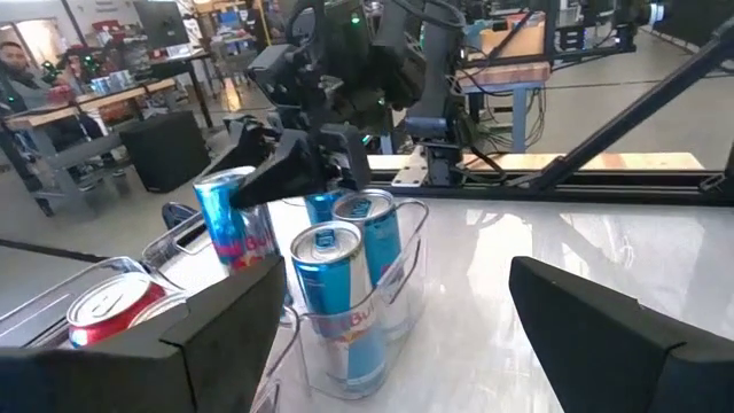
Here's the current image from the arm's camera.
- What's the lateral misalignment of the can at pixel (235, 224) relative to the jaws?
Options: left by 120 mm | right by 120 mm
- left by 120 mm
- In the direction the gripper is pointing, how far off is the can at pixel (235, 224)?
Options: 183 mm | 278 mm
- 183 mm
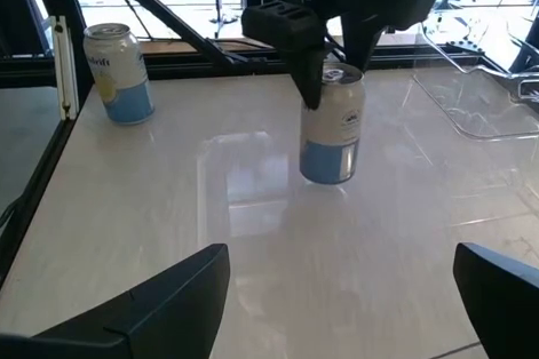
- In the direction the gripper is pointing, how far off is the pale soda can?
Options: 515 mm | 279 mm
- 279 mm
